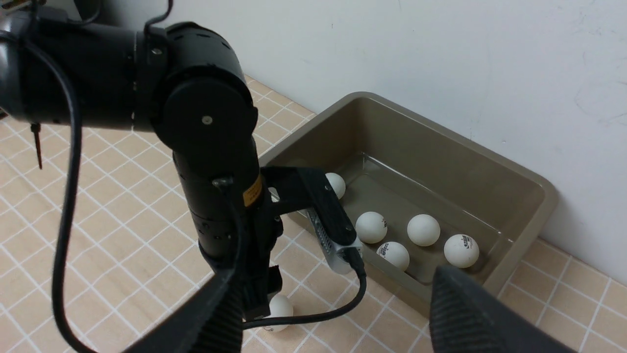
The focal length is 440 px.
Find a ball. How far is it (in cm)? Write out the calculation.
Pixel: (460, 246)
Endpoints: (444, 251), (479, 251)
Apparent span = 479 − 444 = 35 px
True span ≈ 4.0 cm
Distance = focal length × true span ÷ apparent span = 440 × 4.0 ÷ 35 = 50.3 cm
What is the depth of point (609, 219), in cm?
50.2
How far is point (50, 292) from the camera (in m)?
0.519
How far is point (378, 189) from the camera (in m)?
0.629
